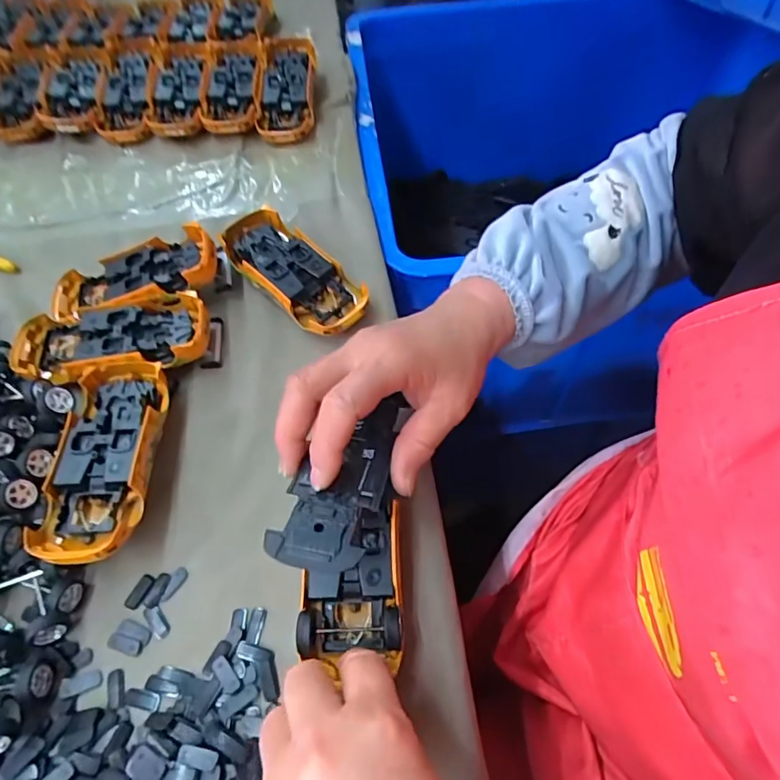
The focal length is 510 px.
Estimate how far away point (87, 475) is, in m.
0.300
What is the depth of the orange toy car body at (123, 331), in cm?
36.8
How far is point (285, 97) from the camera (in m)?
0.514
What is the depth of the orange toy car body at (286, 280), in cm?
39.6
